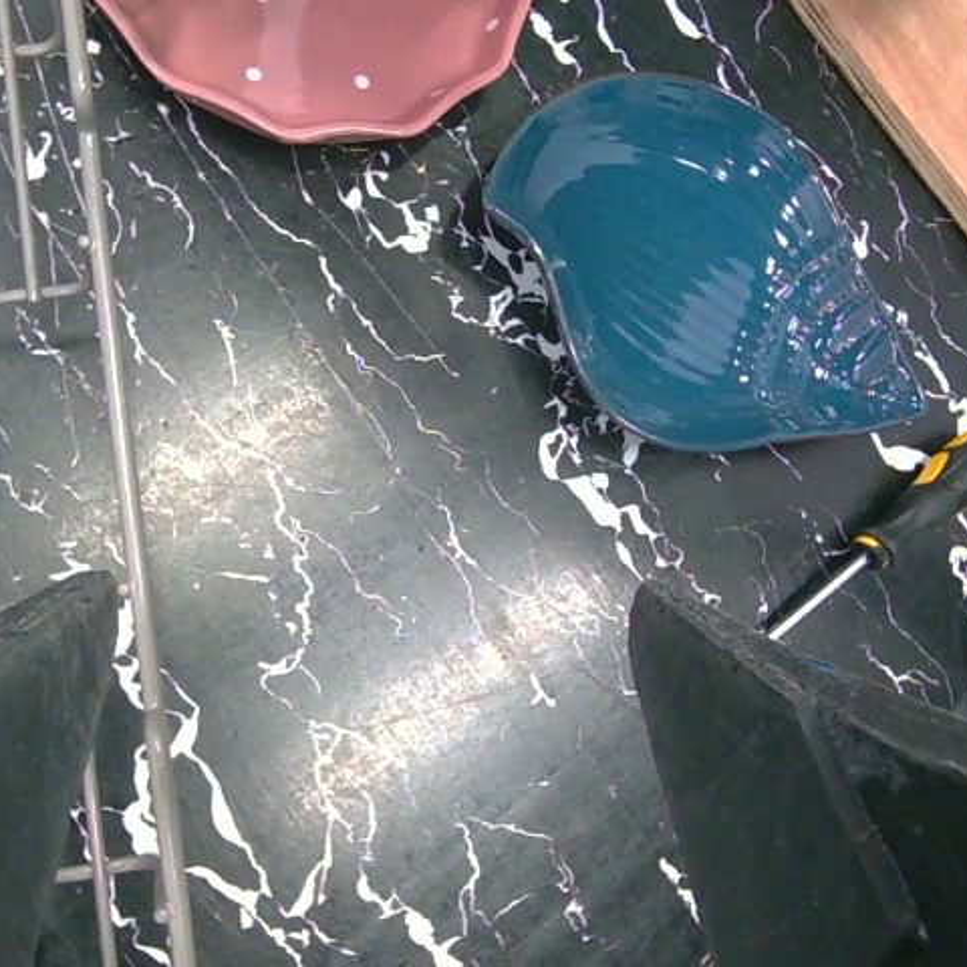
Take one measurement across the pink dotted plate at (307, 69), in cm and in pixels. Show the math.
True span ≈ 14.0 cm
Edges: (152, 71), (502, 71)
Span in pixels = 502 − 152 = 350 px
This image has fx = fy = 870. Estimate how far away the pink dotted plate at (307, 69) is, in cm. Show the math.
Distance = focal length × true span ÷ span in pixels = 870 × 14.0 ÷ 350 = 34.8 cm
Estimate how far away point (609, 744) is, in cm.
35.7
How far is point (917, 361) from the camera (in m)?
0.42
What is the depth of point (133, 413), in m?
0.33
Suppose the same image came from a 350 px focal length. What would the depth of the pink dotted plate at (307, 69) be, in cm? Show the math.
Distance = focal length × true span ÷ span in pixels = 350 × 14.0 ÷ 350 = 14.0 cm
